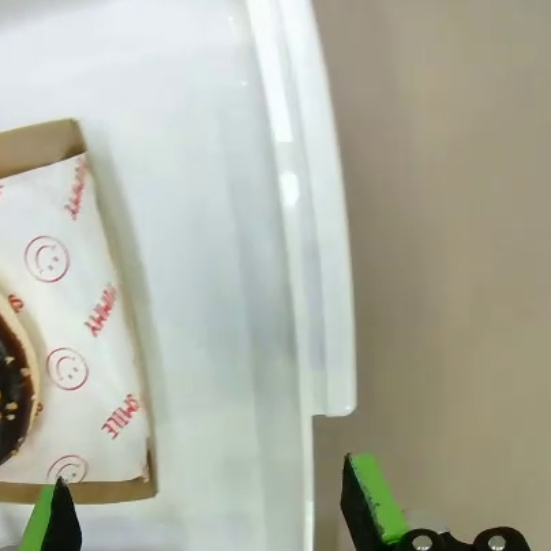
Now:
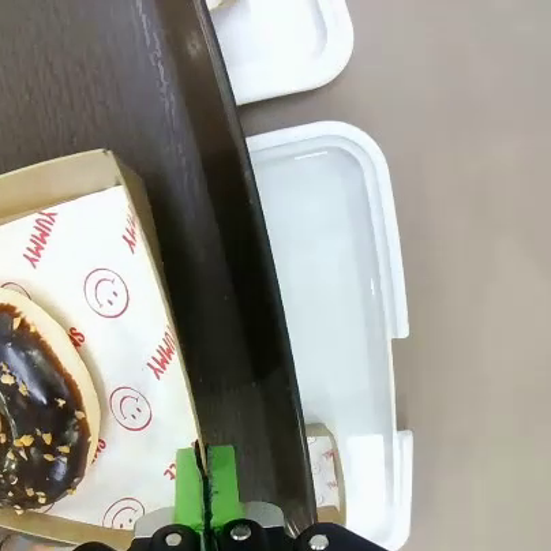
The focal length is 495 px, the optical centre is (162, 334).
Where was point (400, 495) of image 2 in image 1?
out of view
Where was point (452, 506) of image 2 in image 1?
out of view
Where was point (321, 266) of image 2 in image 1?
[150, 234]
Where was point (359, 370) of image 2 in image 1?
[238, 473]
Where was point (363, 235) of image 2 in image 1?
[252, 160]
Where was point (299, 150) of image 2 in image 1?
out of view
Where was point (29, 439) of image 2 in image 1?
moved
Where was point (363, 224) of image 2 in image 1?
[253, 132]
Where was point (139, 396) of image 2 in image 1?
moved
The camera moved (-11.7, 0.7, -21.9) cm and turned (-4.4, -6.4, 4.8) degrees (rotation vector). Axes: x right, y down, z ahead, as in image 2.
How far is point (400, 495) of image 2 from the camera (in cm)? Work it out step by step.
Same point in image 1: out of view, so can't triangulate
Depth by eye ≈ 44.3 cm
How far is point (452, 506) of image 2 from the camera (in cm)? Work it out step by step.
Same point in image 1: out of view, so can't triangulate
Depth by eye ≈ 46.3 cm
